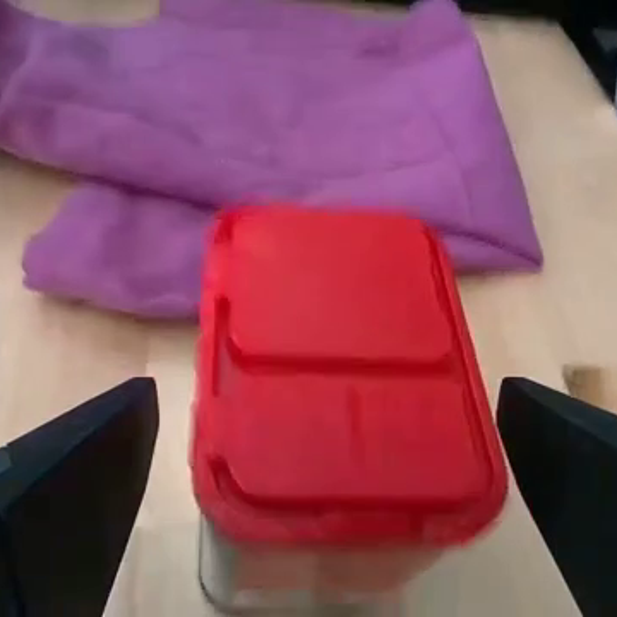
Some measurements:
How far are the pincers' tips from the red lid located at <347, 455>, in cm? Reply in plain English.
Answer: Straight-line range from the fingertips to the red lid located at <347, 455>: 2.9cm.
